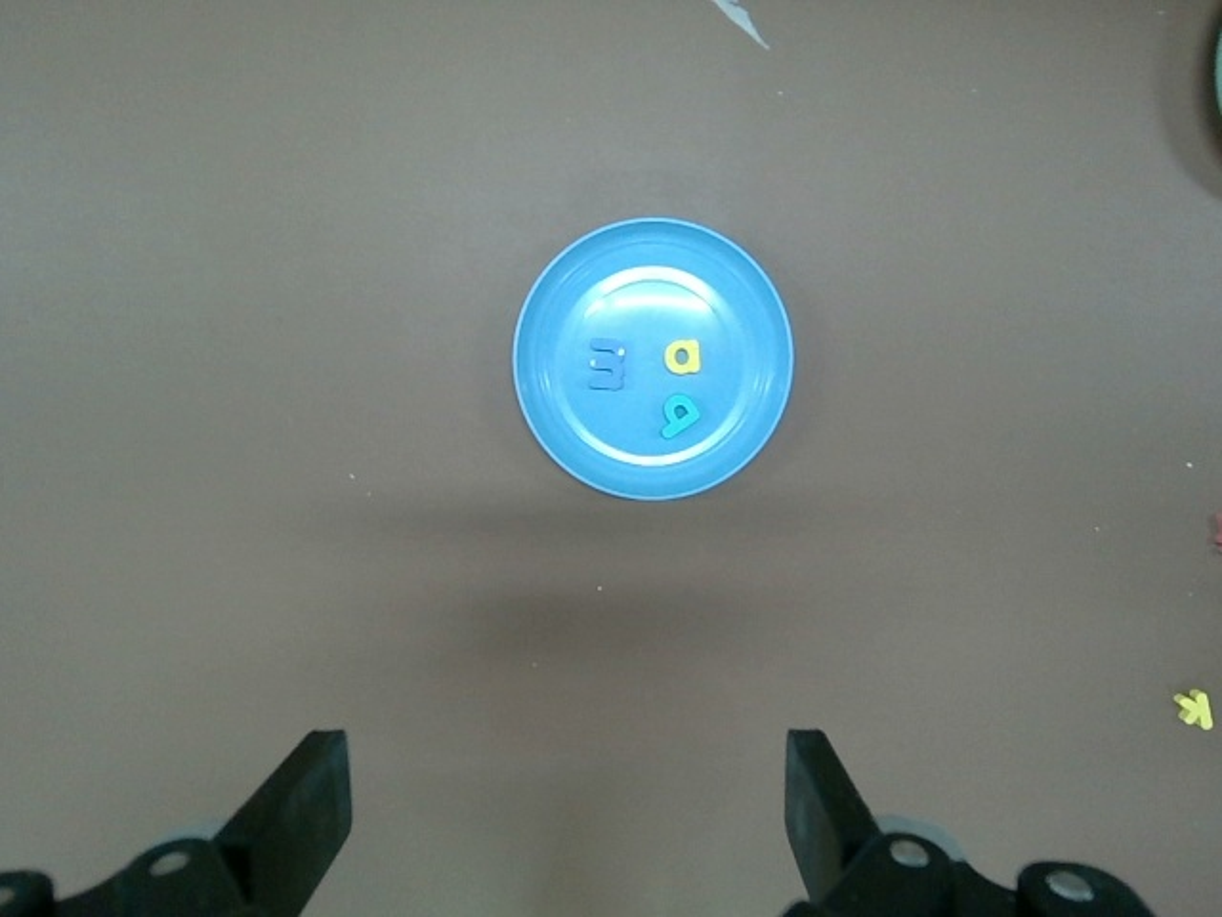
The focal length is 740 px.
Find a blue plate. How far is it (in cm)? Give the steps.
Location: (650, 258)
Opposite edges: (512, 359), (793, 359)
Span in pixels = 793 − 512 = 281 px
Actual span ≈ 19.9 cm
Distance from the camera = focal length × actual span / span in pixels = 740 × 19.9 / 281 = 52.4 cm
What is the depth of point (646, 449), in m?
0.550
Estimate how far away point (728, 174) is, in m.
0.527
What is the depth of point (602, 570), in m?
0.573
